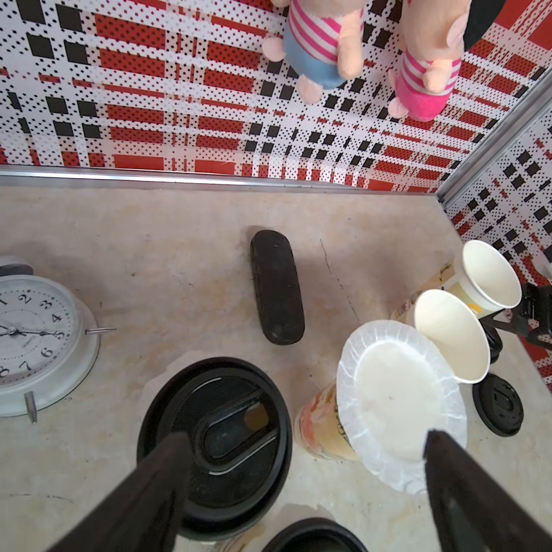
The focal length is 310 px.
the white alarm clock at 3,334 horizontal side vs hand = Left
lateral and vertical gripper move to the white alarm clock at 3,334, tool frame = 26.3 centimeters to the left; 7.9 centimeters down
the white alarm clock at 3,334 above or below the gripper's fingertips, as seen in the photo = Above
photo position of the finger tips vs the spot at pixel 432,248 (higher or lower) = Lower
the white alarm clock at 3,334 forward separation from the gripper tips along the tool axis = 15.6 centimeters
